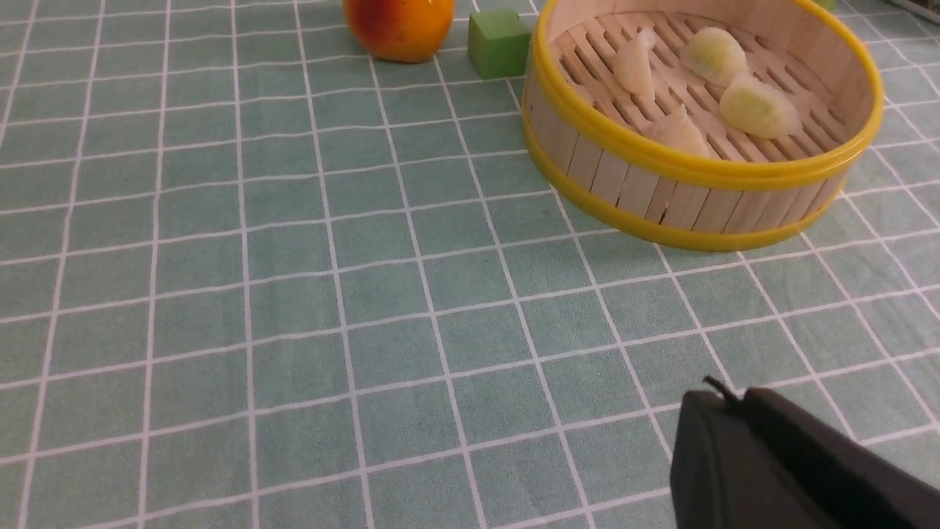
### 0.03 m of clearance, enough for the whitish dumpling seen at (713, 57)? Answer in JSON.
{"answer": false}

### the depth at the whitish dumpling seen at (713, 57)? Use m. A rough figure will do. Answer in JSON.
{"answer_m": 0.46}

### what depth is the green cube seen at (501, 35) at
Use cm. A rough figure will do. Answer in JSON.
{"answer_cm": 47}

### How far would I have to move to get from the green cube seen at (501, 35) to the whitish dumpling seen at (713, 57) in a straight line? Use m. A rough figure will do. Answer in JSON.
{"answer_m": 0.15}

